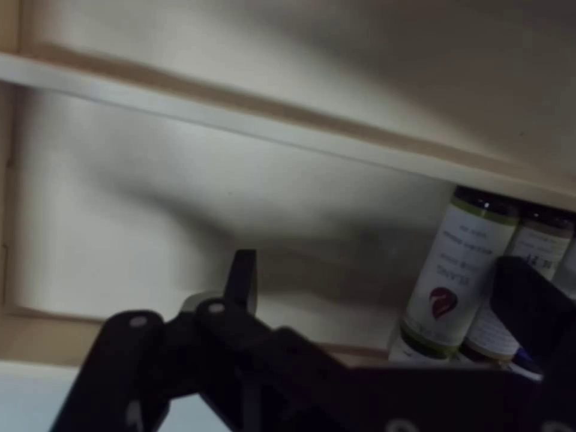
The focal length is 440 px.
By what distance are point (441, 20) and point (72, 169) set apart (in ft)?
0.426

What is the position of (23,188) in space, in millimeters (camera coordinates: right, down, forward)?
(-84, -9, 141)

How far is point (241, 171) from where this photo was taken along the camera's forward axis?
152mm

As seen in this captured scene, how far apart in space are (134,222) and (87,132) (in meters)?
0.033

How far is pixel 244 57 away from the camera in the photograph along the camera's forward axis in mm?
139

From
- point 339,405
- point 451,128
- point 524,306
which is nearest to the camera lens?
point 339,405

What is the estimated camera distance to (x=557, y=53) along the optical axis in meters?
0.157

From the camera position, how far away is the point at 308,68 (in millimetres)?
144

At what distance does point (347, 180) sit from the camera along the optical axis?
0.523 feet

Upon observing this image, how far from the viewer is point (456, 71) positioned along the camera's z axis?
0.153 meters

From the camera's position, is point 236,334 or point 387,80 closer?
point 236,334

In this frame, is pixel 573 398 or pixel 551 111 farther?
pixel 551 111

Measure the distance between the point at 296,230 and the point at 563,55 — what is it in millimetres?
115

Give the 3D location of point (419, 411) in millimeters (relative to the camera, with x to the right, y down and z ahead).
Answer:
(23, 34, 77)

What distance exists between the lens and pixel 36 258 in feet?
0.494

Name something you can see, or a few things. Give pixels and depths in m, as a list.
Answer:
- thin divider [268,129]: 0.134 m

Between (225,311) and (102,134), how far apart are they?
70 millimetres

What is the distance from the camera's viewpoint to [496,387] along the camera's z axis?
3.54 inches
